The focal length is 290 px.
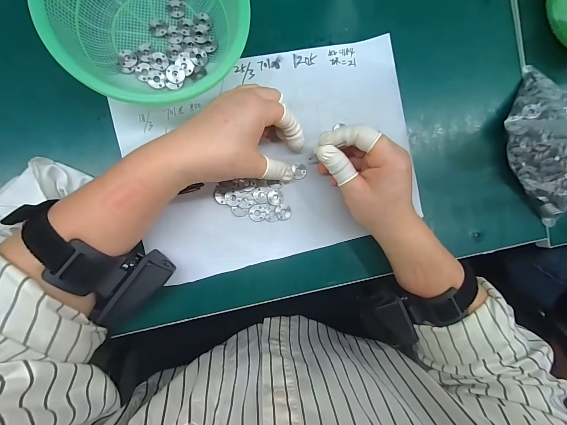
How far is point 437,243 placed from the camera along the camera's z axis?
0.944ft

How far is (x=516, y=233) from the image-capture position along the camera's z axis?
35.6 centimetres

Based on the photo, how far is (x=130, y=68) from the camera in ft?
0.900

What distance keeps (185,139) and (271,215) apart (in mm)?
116

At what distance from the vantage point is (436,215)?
33.2cm

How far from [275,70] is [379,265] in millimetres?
233

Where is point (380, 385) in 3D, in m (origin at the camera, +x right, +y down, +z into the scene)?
(0.103, 0.184, 0.308)

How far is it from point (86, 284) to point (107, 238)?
4.2 centimetres

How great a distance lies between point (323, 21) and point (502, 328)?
357mm

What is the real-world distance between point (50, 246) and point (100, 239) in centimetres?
3.2

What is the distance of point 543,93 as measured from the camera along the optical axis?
0.328m

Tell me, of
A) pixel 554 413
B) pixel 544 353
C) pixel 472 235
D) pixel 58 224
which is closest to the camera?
pixel 58 224

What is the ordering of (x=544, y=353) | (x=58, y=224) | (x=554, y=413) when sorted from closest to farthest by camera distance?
(x=58, y=224), (x=554, y=413), (x=544, y=353)

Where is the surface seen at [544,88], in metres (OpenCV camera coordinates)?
(0.300, -0.142, 0.331)

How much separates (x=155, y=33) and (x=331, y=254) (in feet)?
0.932

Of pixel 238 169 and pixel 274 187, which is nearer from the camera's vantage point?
pixel 238 169

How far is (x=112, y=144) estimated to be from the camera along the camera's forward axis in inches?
10.78

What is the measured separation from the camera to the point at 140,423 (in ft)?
0.758

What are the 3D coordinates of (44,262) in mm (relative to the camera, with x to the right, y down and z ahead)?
(-166, 35, 200)

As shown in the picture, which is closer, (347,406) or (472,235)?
(347,406)

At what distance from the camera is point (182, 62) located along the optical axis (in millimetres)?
279

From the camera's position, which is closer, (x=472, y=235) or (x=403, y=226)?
(x=403, y=226)

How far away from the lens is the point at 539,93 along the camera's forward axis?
32.8cm
